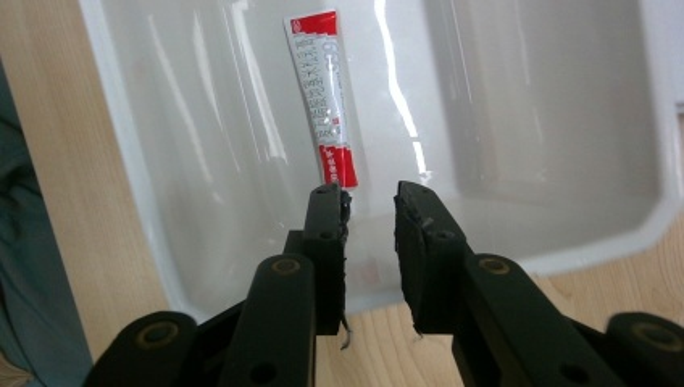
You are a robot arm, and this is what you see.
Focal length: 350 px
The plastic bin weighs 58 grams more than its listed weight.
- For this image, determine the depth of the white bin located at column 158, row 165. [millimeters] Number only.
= 236
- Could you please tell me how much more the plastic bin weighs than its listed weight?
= The plastic bin weighs 58 grams more than its listed weight.
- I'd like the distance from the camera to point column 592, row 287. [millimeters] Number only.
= 247
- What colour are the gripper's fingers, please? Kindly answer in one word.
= Black
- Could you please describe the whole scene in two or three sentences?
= A black two-fingered gripper reaches in from the bottom of the view, with its jaws open over a white plastic bin. A small red-and-white item with printed text lies inside the bin. The bin rests on a light wood-coloured surface, and some dark fabric is visible at the left edge.
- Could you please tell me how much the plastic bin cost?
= Sorry, the photo can't show that.
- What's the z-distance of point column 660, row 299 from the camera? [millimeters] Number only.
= 247
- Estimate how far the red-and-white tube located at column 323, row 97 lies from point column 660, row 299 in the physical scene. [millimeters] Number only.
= 276
